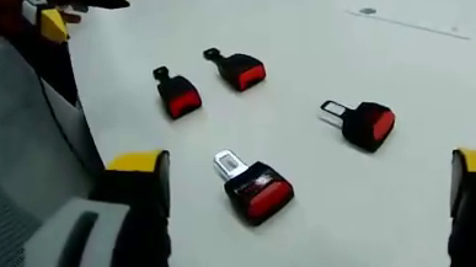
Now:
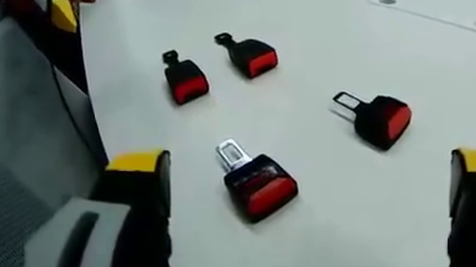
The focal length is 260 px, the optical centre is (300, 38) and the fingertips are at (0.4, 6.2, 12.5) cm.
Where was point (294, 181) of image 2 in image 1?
[290, 185]
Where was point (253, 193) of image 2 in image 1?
[252, 198]
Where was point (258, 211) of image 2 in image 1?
[258, 214]
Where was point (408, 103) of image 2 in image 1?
[391, 108]
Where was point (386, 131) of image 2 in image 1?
[372, 134]
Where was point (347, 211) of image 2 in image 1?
[341, 211]
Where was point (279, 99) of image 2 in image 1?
[269, 110]
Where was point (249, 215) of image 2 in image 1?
[249, 219]
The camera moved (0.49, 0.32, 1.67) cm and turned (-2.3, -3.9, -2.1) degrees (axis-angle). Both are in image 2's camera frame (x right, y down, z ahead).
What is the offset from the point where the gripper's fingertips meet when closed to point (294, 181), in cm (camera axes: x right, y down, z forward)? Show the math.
Same point in image 1: (290, 185)
Lens distortion: too large to triangulate
Depth by eye ≈ 18.6 cm
Right of the camera ≈ -0.4 cm
Down from the camera ≈ 11.5 cm
Offset = (right, down, depth) - fingertips = (-0.4, 11.5, 18.6) - (0.4, 6.2, 12.5) = (-0.8, 5.3, 6.1) cm
Is that point where the fingertips would close? no
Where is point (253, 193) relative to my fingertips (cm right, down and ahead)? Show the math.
Same point in image 1: (252, 198)
Lens distortion: too large to triangulate
Depth by eye ≈ 17.0 cm
Right of the camera ≈ -3.6 cm
Down from the camera ≈ 11.8 cm
Offset = (right, down, depth) - fingertips = (-3.6, 11.8, 17.0) - (0.4, 6.2, 12.5) = (-4.0, 5.6, 4.5) cm
Is that point where the fingertips would close? no
